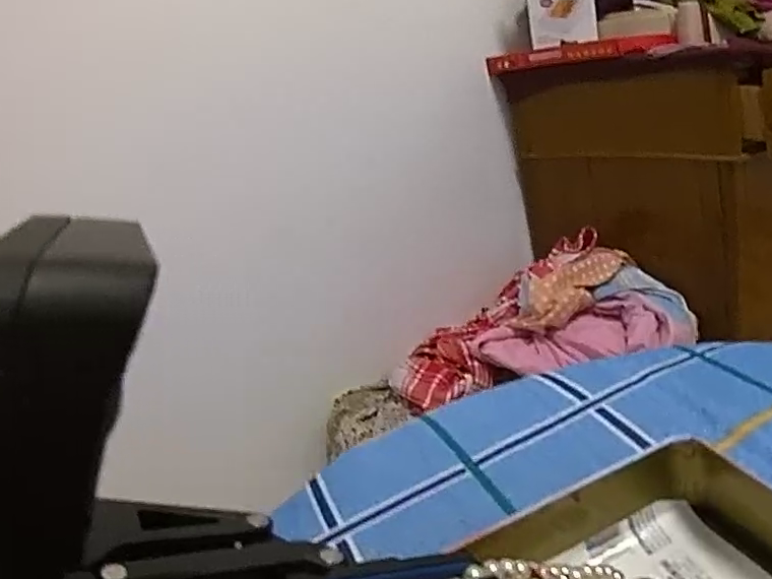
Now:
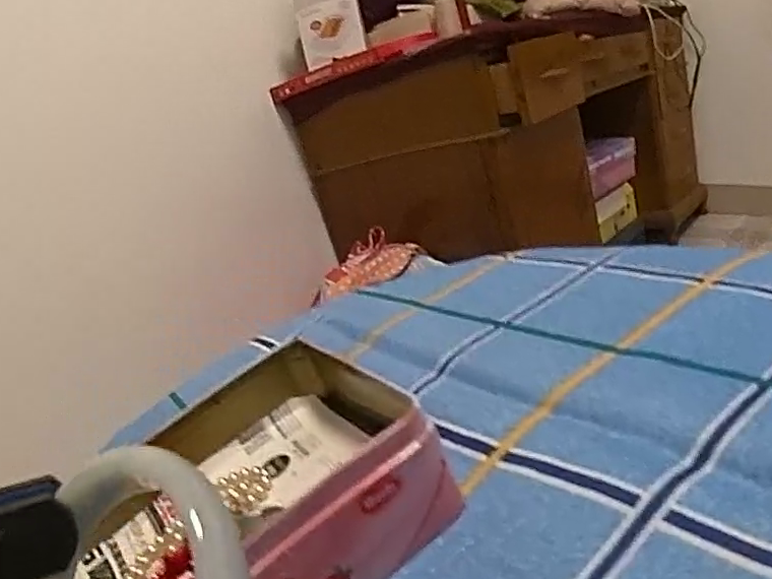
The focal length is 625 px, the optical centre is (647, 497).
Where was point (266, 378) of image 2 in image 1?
[639, 476]
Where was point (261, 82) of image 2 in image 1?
[477, 49]
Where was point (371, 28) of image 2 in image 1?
[603, 17]
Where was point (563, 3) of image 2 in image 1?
out of view
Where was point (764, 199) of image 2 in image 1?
out of view
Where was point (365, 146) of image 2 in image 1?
[586, 140]
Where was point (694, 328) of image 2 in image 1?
out of view
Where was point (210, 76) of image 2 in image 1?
[426, 33]
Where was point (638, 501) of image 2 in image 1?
out of view
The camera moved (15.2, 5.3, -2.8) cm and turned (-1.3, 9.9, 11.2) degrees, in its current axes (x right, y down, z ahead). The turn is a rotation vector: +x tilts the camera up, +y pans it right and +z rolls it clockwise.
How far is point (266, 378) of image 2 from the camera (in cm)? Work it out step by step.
Same point in image 1: (639, 476)
Lens distortion: too large to triangulate
Estimated depth ≈ 28.1 cm
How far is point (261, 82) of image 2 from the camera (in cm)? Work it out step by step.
Same point in image 1: (477, 49)
Lens distortion: too large to triangulate
Estimated depth ≈ 96.8 cm
